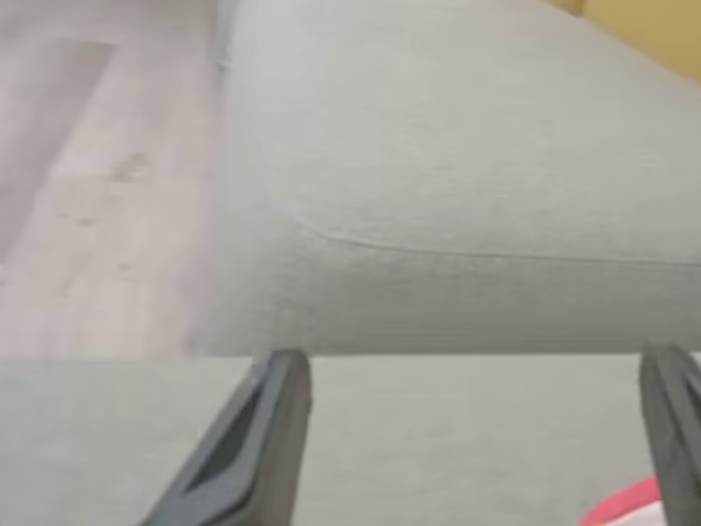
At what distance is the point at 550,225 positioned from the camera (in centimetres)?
52.5

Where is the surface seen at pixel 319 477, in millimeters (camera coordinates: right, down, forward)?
(-8, 61, 235)

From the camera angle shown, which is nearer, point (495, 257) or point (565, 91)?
point (495, 257)

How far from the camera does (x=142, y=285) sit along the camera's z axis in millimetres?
1113

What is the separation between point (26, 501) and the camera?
0.721 feet

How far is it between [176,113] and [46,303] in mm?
776

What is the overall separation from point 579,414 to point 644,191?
33.5 centimetres

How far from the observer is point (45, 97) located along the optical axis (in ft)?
5.674

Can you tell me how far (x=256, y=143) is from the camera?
2.110 feet

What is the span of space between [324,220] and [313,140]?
110 mm

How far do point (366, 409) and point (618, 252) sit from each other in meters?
0.305

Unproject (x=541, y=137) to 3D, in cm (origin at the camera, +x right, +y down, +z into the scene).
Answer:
(14.7, -9.6, 62.7)

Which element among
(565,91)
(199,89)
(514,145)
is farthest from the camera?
(199,89)

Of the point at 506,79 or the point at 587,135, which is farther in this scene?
the point at 506,79

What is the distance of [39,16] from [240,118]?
1.835m

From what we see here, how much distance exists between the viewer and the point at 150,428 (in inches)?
10.05

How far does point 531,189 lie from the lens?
552mm

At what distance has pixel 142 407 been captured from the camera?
266 millimetres

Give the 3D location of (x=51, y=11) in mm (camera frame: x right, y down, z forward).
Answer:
(-794, -678, 2405)

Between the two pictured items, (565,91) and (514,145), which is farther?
(565,91)

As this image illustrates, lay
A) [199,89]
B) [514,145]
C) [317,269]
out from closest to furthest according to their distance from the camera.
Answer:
[317,269] < [514,145] < [199,89]

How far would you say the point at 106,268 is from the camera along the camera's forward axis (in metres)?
1.143

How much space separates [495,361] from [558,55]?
709mm
